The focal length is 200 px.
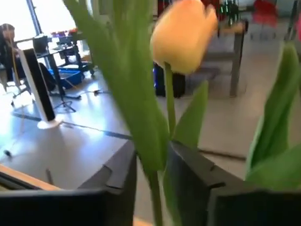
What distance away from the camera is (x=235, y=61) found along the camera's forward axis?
2792 millimetres

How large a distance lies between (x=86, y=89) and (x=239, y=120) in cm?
252.4

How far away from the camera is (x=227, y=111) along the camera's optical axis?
2.484m

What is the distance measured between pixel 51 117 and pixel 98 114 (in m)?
0.593

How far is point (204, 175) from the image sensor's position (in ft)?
0.225

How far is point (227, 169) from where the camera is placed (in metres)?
1.645

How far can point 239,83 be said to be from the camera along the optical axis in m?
3.285

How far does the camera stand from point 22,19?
3.302 m

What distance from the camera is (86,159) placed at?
187.4 centimetres

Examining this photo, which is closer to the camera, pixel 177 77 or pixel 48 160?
pixel 48 160

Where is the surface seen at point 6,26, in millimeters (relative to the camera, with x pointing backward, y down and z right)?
(-2252, -1007, -1680)

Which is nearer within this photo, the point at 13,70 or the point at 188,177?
the point at 188,177

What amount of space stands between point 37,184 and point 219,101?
8.635ft

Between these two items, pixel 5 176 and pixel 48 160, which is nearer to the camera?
pixel 5 176

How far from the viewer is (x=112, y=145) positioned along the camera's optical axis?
6.712ft

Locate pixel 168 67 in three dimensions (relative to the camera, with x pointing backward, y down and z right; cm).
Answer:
(-12.8, -2.8, 1.1)

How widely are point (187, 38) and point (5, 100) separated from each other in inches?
156.91
